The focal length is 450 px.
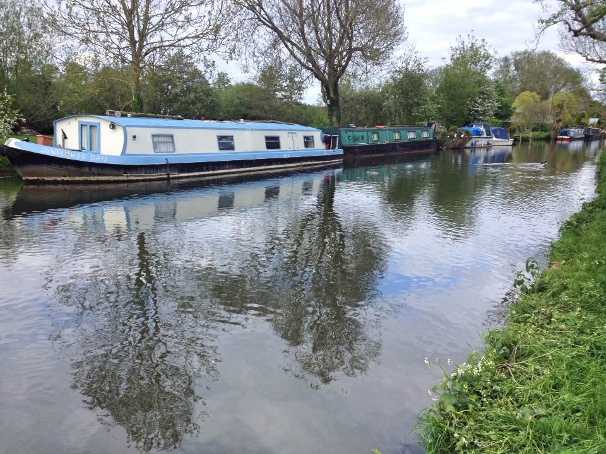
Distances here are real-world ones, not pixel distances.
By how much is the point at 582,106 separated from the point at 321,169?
12146 mm

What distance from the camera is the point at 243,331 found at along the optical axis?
5508mm

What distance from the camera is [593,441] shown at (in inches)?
111

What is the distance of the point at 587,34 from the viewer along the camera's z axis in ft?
49.1

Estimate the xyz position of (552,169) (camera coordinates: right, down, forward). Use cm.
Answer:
(1273, -292, 2317)

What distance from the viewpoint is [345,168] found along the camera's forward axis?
24.3 meters

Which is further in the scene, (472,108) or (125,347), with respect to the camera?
(472,108)

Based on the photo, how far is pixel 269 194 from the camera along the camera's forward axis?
15391 mm

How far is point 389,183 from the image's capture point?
18641 millimetres

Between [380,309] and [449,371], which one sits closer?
[449,371]

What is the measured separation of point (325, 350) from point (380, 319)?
1108 millimetres

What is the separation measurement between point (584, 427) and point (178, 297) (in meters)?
4.99

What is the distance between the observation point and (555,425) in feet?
9.83

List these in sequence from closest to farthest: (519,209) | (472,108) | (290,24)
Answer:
(519,209) → (290,24) → (472,108)

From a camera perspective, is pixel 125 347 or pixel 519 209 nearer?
pixel 125 347

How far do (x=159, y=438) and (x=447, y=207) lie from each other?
37.6 ft

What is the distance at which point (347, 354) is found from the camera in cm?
503

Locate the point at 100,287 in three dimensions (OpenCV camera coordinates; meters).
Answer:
(-2.99, 0.90, 6.69)

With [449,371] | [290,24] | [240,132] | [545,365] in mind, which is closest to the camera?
[545,365]

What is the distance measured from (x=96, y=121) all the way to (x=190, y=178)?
394 cm

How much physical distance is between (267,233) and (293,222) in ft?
4.34

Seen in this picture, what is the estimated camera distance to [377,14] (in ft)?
86.2

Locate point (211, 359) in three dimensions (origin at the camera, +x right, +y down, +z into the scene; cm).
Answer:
(-98, 143, 487)
